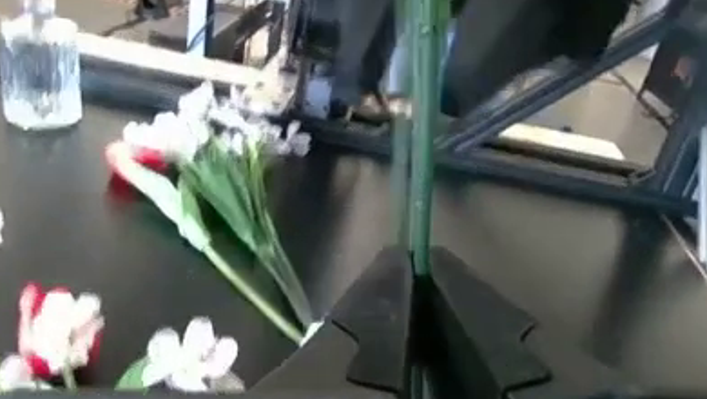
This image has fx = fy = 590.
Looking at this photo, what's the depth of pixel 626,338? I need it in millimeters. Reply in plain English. Pixel 626,338 is at a depth of 388 mm.
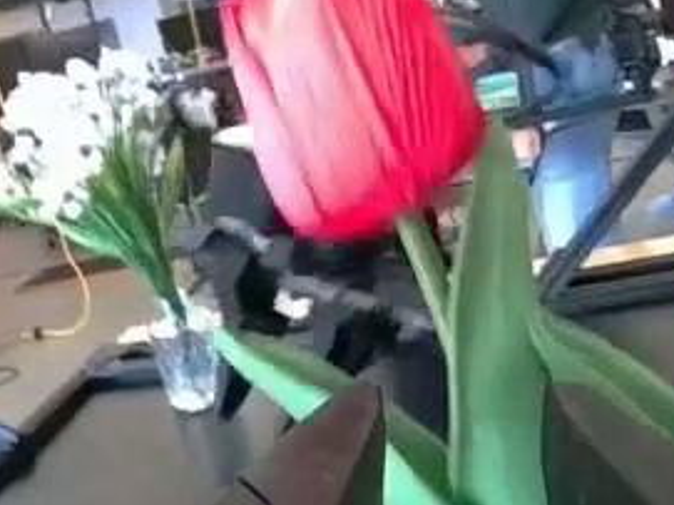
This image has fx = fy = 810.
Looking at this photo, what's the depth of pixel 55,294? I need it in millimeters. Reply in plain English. Pixel 55,294 is at a depth of 4918 mm.
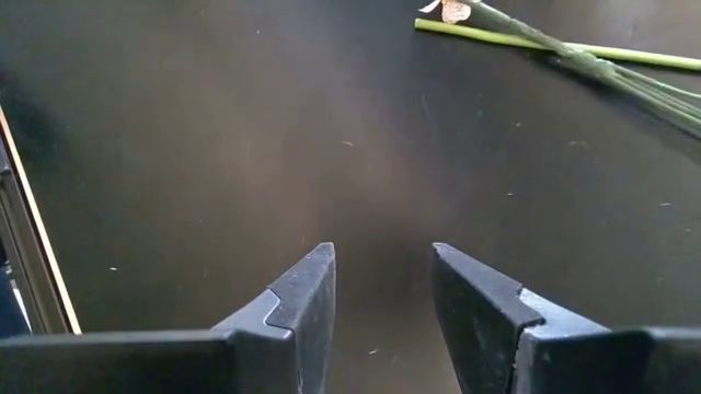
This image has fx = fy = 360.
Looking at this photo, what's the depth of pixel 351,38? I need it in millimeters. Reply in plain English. Pixel 351,38 is at a depth of 197 mm.
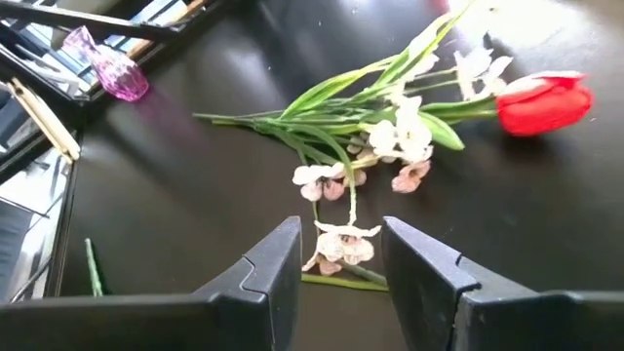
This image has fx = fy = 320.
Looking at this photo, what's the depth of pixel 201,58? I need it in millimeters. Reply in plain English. Pixel 201,58 is at a depth of 483 mm.
